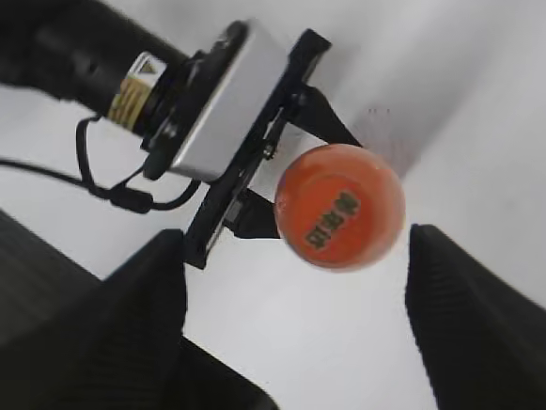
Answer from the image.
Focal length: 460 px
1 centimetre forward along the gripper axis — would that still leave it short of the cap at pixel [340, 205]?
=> yes
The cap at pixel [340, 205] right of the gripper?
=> yes
